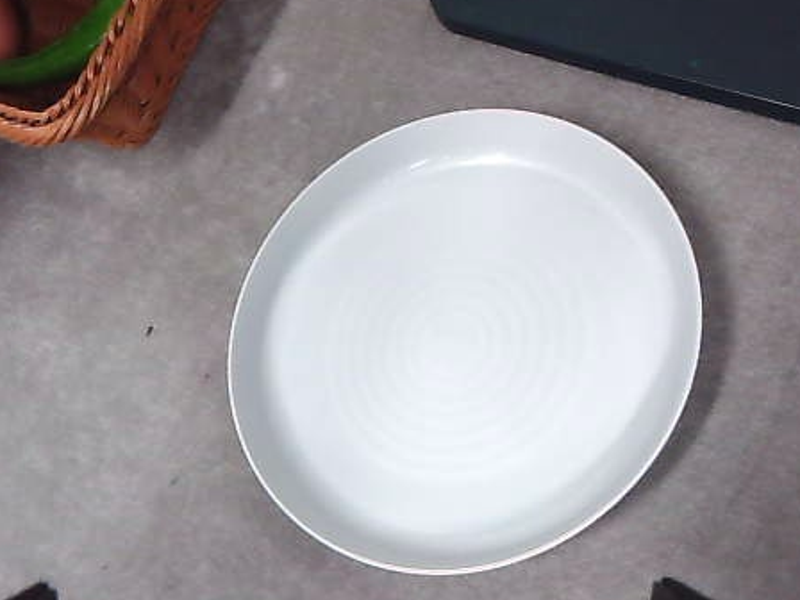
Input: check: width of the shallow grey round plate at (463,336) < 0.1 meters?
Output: no
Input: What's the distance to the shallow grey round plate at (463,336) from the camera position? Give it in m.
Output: 0.320 meters
